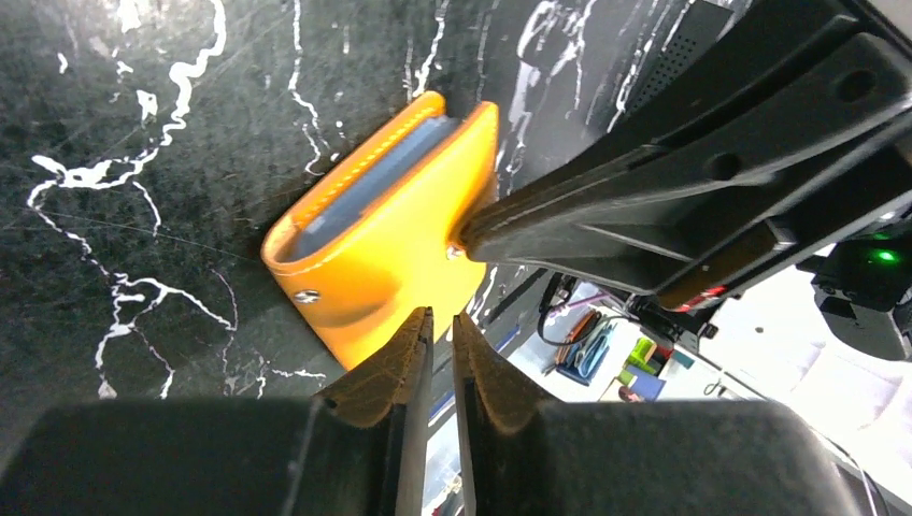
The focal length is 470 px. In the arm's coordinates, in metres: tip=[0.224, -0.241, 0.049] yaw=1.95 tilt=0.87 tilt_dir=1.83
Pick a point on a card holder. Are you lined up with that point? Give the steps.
Card holder: pixel (362, 262)
Where the gripper would land, going straight down: (403, 289)
Offset right in the picture ≈ -0.012 m
Offset up in the picture ≈ 0.027 m
Picture right, in the arm's axes = (cos(yaw), sin(yaw)) = (cos(1.95), sin(1.95)) = (-0.370, 0.929)
Picture up, in the arm's axes = (-sin(yaw), cos(yaw)) = (-0.929, -0.370)
Move = offset right × picture right + offset up × picture up = -0.012 × (-0.370, 0.929) + 0.027 × (-0.929, -0.370) = (-0.021, -0.021) m
Goal = tip + move = (0.224, -0.241) + (-0.021, -0.021) = (0.203, -0.262) m
Length of the move = √((-0.021)² + (-0.021)²) = 0.030 m
Lined up (within 0.02 m)? 0.030 ≥ 0.02, so no
